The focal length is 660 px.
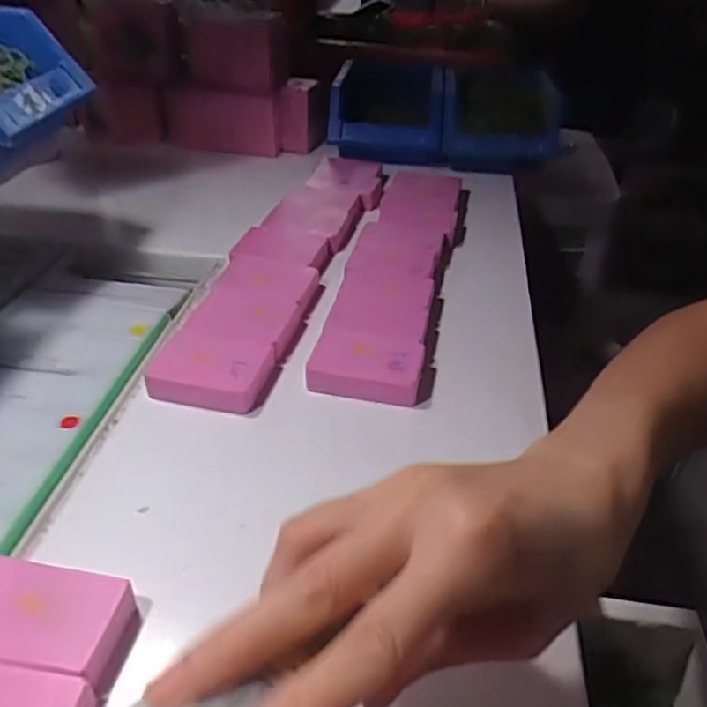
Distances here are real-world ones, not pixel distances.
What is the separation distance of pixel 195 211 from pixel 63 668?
61.5 cm

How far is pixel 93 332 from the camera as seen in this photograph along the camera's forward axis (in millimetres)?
457

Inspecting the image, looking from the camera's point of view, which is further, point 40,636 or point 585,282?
point 585,282

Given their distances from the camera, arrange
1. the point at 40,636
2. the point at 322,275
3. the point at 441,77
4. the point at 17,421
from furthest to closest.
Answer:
the point at 441,77 → the point at 322,275 → the point at 17,421 → the point at 40,636

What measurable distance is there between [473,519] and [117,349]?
32.6 centimetres

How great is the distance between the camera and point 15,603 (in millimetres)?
275

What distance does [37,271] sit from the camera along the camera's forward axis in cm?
53.5

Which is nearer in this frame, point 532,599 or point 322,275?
point 532,599

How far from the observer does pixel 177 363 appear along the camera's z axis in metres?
0.408

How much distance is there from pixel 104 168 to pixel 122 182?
0.026 meters

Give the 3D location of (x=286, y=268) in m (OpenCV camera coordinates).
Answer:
(-0.053, -0.067, 0.522)

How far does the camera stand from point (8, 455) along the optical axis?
1.170ft

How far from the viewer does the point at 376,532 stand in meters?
0.192

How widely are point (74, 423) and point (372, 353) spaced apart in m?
0.183

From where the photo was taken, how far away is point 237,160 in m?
0.745

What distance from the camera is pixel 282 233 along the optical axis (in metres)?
0.562

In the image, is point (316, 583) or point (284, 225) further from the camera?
point (284, 225)

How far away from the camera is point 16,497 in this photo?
0.337 meters

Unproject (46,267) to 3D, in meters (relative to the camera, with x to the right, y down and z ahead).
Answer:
(-0.252, -0.070, 0.543)

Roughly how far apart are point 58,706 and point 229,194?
0.620 m

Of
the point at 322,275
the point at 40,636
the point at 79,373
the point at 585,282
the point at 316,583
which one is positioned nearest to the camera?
the point at 316,583

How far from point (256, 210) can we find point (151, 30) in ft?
0.732

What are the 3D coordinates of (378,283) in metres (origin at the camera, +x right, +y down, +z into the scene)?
(0.019, -0.053, 0.504)
